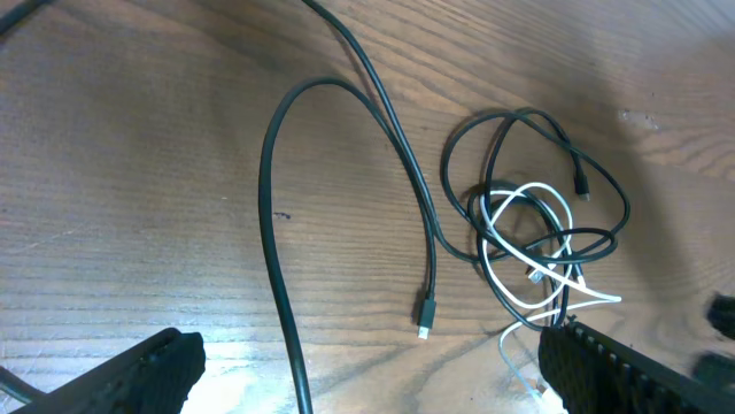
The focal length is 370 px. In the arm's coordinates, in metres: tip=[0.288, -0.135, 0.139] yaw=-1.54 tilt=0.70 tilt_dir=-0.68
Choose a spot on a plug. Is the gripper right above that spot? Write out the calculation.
Plug: at (430, 305)
Spot straight below the gripper: (249, 274)
Offset right in the image: about 0.128 m
Offset up in the image: about -0.028 m
Image right, in the arm's axes = (cos(yaw), sin(yaw)) = (cos(-1.54), sin(-1.54)) = (0.031, -1.000)
Image up, in the arm's axes = (-sin(yaw), cos(yaw)) = (1.000, 0.031)
Move = offset right * image right + offset up * image up = 0.128 * (0.031, -1.000) + (-0.028) * (1.000, 0.031) = (-0.024, -0.129) m
Goal = tip + move = (0.288, -0.135) + (-0.024, -0.129) = (0.264, -0.264) m
Length of the move = sqrt((-0.024)^2 + (-0.129)^2) = 0.131 m
Lined up (within 0.02 m)? 0.131 >= 0.02, so no
